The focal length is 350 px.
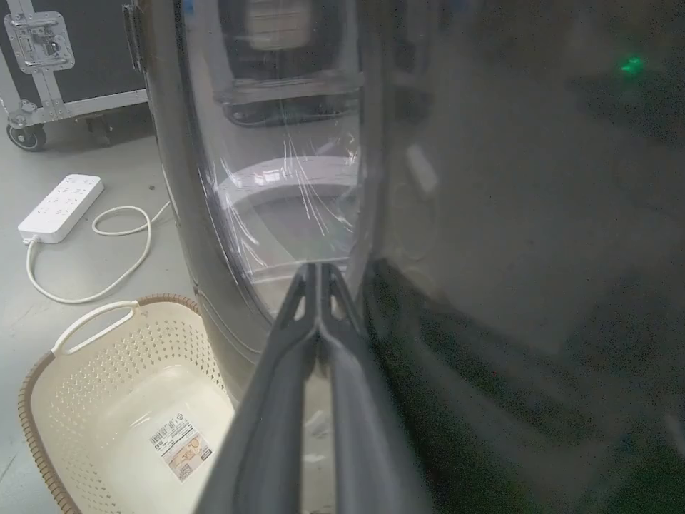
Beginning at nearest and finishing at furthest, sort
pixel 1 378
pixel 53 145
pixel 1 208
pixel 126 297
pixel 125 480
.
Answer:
pixel 125 480, pixel 1 378, pixel 126 297, pixel 1 208, pixel 53 145

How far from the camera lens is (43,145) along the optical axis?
96.3 cm

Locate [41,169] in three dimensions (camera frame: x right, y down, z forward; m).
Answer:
(-0.864, -0.252, 0.903)

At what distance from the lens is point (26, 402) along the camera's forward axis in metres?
0.351

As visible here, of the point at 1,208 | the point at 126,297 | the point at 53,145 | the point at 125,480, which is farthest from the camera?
the point at 53,145

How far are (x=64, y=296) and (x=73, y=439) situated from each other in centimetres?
32.4

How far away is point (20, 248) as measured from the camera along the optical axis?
69.3cm

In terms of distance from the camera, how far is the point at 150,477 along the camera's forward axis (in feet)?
1.468

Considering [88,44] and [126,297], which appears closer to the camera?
[126,297]

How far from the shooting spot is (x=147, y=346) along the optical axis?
519 mm

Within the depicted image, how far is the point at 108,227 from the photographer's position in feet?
2.566

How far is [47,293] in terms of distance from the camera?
622mm

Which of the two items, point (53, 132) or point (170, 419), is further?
point (53, 132)

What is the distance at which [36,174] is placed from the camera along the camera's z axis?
2.889ft

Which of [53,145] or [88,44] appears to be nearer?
[88,44]

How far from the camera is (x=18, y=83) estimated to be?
2.408 feet

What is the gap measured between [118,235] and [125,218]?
0.068m

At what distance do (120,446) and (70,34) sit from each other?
931 mm

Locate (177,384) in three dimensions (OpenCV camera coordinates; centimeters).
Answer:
(-26.9, 20.8, 54.5)

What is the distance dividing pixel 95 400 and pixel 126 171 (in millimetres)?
715

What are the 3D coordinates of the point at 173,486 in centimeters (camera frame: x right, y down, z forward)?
(-22.8, 31.2, 44.6)

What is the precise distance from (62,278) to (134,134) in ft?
2.193

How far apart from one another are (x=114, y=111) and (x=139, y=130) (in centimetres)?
9.8
